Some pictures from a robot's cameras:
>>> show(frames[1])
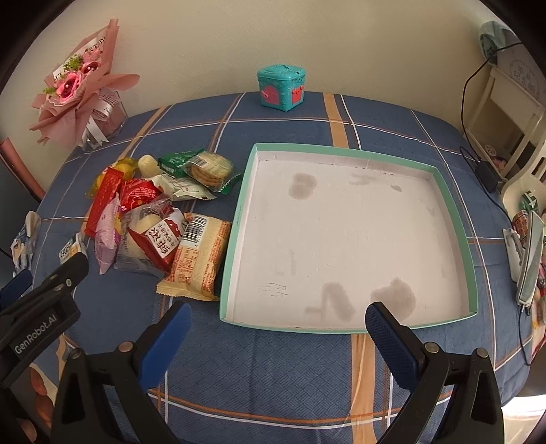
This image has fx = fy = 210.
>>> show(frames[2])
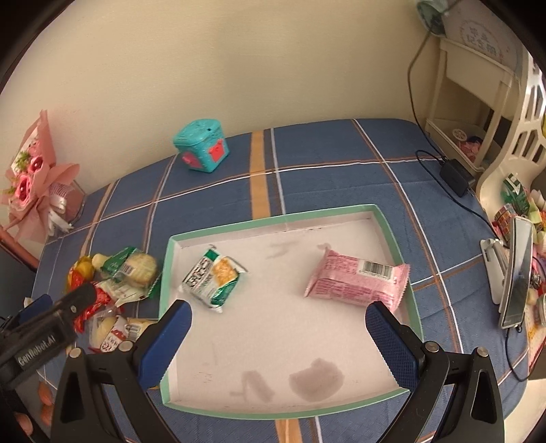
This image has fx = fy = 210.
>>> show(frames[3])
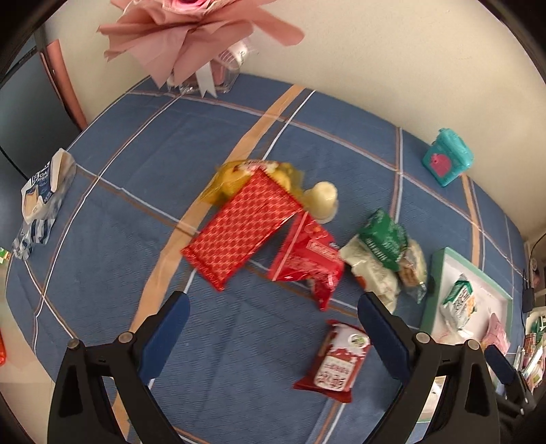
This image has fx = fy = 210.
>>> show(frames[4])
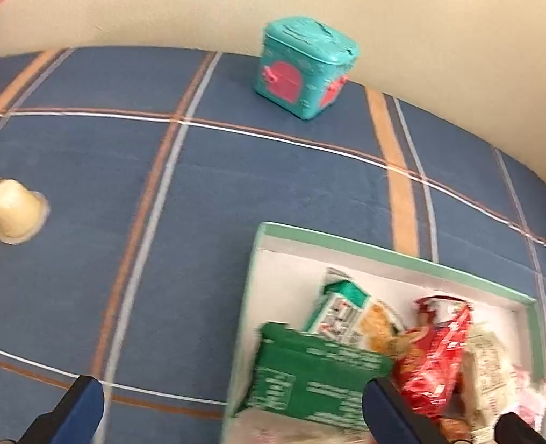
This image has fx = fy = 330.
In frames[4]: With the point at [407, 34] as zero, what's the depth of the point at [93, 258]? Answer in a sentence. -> I'd say -16.8 centimetres.
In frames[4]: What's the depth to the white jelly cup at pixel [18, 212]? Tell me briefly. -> About 18.3 centimetres.
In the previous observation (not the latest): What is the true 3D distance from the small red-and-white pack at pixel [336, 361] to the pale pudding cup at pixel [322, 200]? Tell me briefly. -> 16.3 centimetres or so.
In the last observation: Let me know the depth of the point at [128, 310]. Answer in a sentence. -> It's about 18.8 centimetres away.
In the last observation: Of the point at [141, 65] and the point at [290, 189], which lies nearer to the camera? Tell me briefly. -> the point at [290, 189]
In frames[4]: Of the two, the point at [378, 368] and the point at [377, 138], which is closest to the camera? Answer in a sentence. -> That's the point at [378, 368].
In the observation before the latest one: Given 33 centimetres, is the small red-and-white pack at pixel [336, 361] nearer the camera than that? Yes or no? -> yes
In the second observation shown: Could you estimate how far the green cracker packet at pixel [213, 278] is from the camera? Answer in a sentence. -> Its depth is about 23.6 centimetres.
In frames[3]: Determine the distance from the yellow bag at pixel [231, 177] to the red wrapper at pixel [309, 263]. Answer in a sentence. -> My estimate is 11.5 centimetres.
